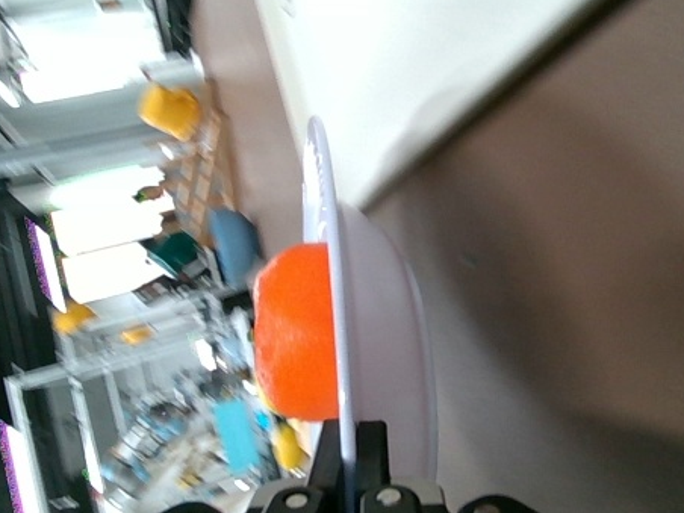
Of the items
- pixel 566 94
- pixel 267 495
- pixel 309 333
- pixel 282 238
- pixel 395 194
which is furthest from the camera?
pixel 282 238

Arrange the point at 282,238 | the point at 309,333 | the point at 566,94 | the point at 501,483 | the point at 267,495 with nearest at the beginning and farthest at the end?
the point at 267,495
the point at 566,94
the point at 309,333
the point at 501,483
the point at 282,238

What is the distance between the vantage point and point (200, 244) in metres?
1.129

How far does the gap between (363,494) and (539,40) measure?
126mm

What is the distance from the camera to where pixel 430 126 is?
237 millimetres

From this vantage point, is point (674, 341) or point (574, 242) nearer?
point (674, 341)

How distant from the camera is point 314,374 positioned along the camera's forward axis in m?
0.207

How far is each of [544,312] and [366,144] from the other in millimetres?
152

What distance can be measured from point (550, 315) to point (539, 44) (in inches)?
3.56

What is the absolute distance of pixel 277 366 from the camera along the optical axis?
21.5 centimetres

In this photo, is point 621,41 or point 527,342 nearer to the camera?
point 621,41

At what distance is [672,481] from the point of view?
15.9 centimetres

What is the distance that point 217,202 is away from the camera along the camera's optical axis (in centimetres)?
108.5

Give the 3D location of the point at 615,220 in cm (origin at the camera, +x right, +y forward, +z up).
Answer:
(7.5, 15.4, 1.0)

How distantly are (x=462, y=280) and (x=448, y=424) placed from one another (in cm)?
10.2

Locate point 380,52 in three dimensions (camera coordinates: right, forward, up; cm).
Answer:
(1.8, 26.8, 9.5)

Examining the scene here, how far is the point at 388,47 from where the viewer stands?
26.0cm

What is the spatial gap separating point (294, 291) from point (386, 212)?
5.02 inches

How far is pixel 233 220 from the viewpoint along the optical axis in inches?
37.99

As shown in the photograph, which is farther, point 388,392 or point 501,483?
point 501,483

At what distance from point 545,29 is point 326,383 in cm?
13.2

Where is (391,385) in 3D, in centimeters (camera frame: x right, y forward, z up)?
(1.4, 17.0, -3.7)

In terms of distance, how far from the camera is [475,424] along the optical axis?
0.284 metres
